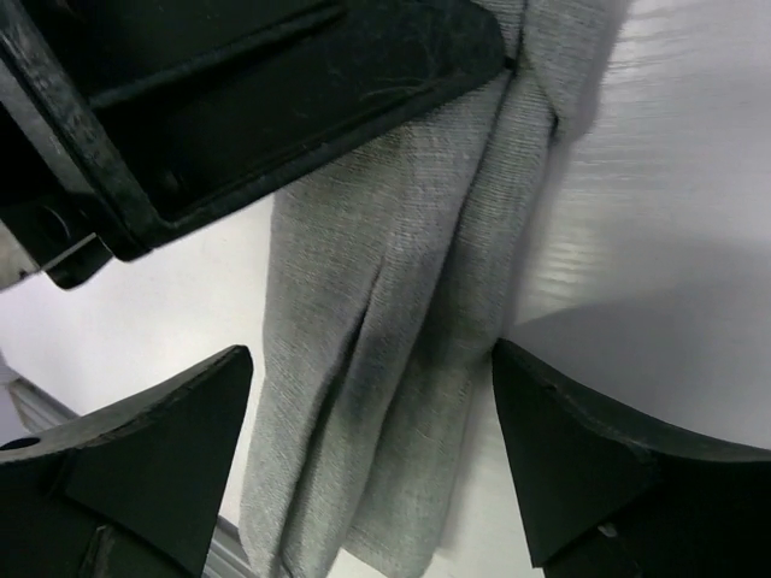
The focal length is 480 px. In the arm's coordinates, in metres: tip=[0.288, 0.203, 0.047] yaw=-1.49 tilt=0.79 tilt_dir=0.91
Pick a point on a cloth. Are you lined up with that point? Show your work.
Cloth: at (392, 243)
Spot straight below the gripper: (371, 354)
Gap right in the image ≈ 0.007 m
Gap up in the image ≈ 0.037 m
Image right, in the arm's axes = (cos(yaw), sin(yaw)) = (cos(-1.49), sin(-1.49)) = (0.081, -0.997)
Image up, in the arm's axes = (-sin(yaw), cos(yaw)) = (0.997, 0.081)
Move = gap right · image right + gap up · image up = 0.007 · (0.081, -0.997) + 0.037 · (0.997, 0.081) = (0.037, -0.004) m
Goal = tip + move = (0.288, 0.203) + (0.037, -0.004) = (0.325, 0.199) m
Distance to move = √(0.037² + (-0.004)²) = 0.037 m
Lined up (within 0.02 m)? 0.037 ≥ 0.02, so no
